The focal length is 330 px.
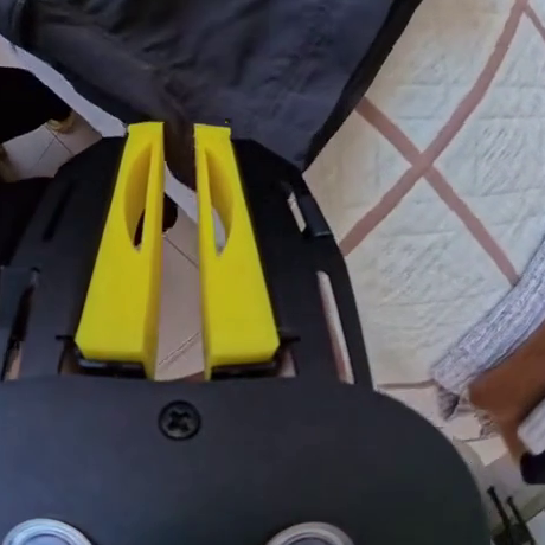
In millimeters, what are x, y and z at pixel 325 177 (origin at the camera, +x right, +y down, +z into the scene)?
(45, -75, 265)

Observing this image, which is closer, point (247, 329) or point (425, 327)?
point (247, 329)

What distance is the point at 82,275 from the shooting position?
68 millimetres

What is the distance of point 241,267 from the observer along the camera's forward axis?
8.0cm

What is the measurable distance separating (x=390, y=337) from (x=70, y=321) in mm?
328

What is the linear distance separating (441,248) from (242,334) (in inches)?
11.13

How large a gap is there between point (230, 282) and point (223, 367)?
1.9cm

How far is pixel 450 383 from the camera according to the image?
362 mm

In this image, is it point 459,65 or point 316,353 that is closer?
point 316,353

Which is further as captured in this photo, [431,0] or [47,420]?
[431,0]

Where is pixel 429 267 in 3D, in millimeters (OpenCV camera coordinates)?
(149, 2, 307)

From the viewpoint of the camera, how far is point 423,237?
0.29 meters

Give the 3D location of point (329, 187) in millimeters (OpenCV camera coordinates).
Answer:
(49, -67, 269)

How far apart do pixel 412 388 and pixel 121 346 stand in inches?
15.82

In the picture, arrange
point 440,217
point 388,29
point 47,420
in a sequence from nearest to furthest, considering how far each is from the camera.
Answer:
point 47,420 → point 388,29 → point 440,217

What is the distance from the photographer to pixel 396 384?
1.257ft

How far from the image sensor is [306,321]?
0.251 ft

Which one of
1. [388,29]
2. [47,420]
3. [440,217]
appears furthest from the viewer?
[440,217]

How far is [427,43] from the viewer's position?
22.5 cm

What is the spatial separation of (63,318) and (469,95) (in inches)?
12.97

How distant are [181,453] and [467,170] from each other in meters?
0.31

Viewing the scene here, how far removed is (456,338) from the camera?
348 millimetres

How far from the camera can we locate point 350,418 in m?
0.06
